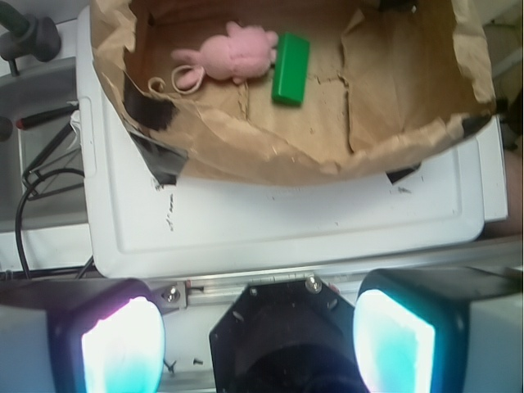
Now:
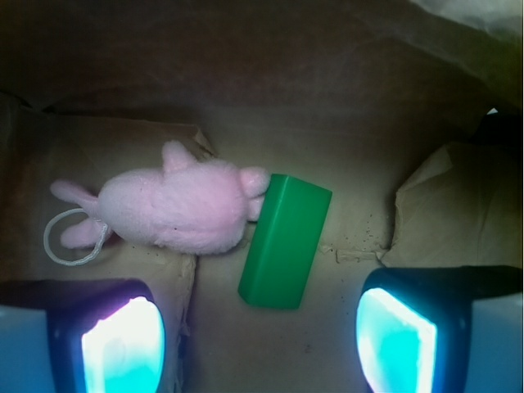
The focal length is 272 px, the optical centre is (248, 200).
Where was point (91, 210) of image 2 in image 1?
[196, 58]
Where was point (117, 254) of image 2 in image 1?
[203, 93]
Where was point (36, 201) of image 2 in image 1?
[154, 71]
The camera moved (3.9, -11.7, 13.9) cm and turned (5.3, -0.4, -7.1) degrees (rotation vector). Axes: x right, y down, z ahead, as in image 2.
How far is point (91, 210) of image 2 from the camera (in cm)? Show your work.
Match in image 1: (196, 58)
Lens distortion: small
With the camera's turn undone = (196, 58) rotated by (-5.3, 0.4, 7.1) degrees = (216, 84)
Parallax in y = 84 - 210 = -126 px
Pixels from centre = 84 - 200 = -116 px
Depth = (focal length * move down - pixels from centre * move ahead) / parallax = (272 * (-11.7) - (-116) * 13.9) / (-126) = (-3182.4 - (-1612.4)) / (-126) = -1570 / (-126) = 12.5 cm
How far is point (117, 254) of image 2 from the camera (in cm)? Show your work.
Match in image 1: (203, 93)
Lens distortion: small
With the camera's turn undone = (203, 93) rotated by (-5.3, 0.4, 7.1) degrees = (218, 117)
Parallax in y = 117 - 254 = -137 px
Pixels from centre = 117 - 200 = -83 px
Depth = (focal length * move down - pixels from centre * move ahead) / parallax = (272 * (-11.7) - (-83) * 13.9) / (-137) = (-3182.4 - (-1153.7)) / (-137) = -2028.7 / (-137) = 14.8 cm
